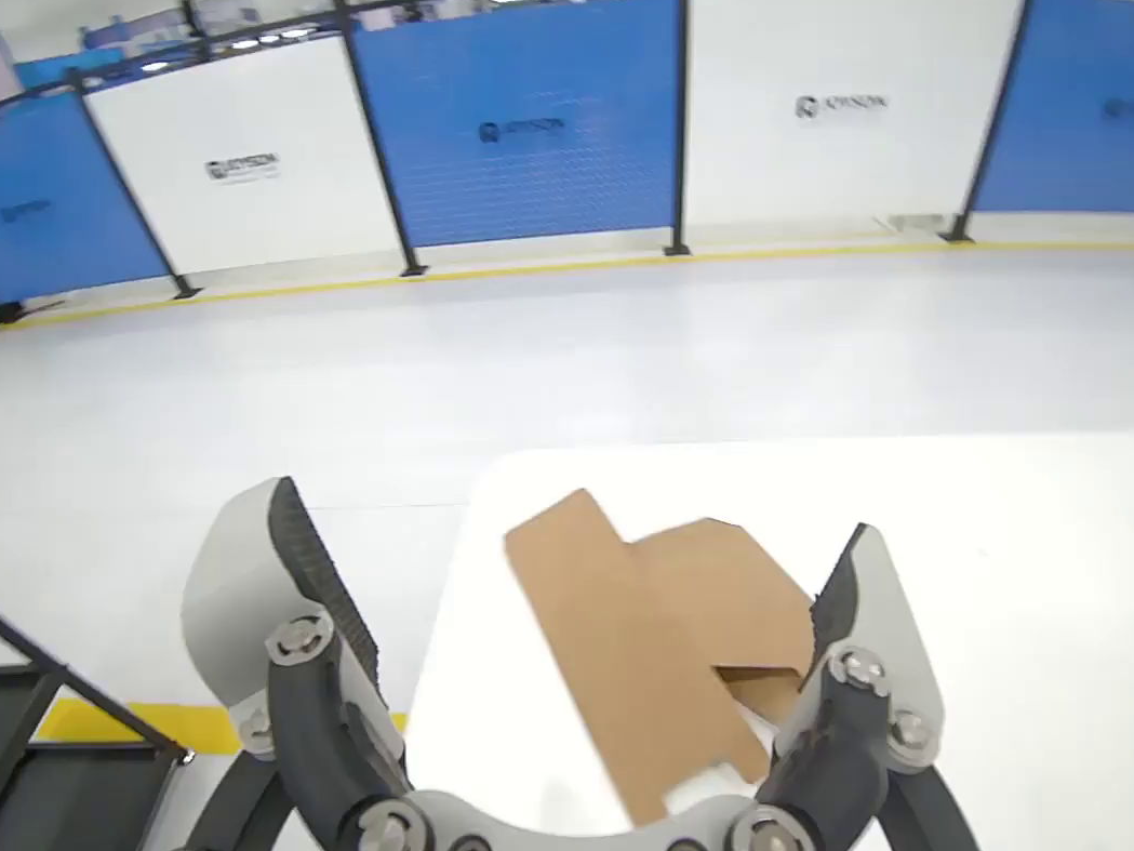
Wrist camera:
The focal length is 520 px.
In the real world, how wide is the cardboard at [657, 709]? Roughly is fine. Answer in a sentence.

Edge to edge, the cardboard at [657, 709] spans 86 mm.

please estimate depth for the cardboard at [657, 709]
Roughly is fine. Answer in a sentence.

In camera coordinates, the cardboard at [657, 709] has a depth of 305 mm.

